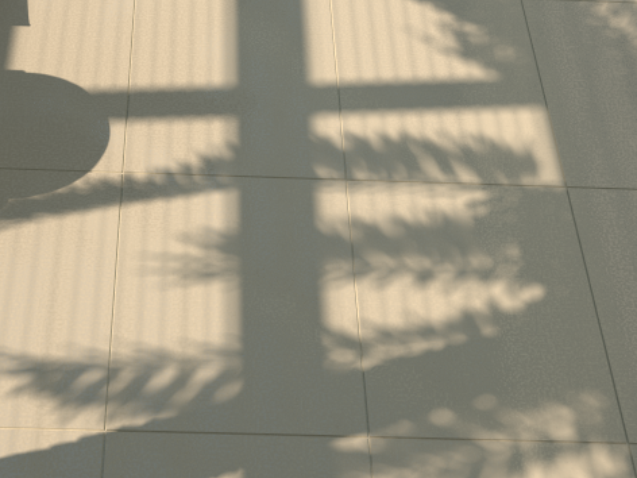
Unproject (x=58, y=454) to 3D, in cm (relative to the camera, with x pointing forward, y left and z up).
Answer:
(348, 79, -65)

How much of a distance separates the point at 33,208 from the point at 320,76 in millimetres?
1316

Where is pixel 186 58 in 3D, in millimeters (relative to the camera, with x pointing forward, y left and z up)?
(4797, 530, 713)

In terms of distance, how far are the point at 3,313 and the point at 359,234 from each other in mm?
1282

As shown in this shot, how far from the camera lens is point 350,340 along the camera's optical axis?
3.90 metres

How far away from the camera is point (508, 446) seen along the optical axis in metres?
3.69

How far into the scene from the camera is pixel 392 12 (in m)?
5.13

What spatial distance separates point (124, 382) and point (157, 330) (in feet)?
0.78

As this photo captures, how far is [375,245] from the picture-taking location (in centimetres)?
421

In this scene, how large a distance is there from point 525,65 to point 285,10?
1.01 meters

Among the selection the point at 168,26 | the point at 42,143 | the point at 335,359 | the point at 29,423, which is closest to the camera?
the point at 29,423

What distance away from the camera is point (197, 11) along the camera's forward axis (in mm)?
5009

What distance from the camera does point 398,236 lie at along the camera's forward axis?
425 cm

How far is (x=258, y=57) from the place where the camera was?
15.9 ft

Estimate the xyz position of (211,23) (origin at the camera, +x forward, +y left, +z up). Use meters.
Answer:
(4.96, 0.45, 0.88)

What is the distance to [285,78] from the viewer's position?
4773mm

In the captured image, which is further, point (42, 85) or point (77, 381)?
point (42, 85)

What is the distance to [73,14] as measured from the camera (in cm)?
492

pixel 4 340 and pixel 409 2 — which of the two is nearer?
pixel 4 340

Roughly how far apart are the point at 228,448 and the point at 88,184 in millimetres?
1232

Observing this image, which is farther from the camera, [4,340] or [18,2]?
[18,2]

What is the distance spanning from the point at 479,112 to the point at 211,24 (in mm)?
1155

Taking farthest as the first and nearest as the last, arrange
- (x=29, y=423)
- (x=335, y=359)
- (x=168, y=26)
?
(x=168, y=26), (x=335, y=359), (x=29, y=423)
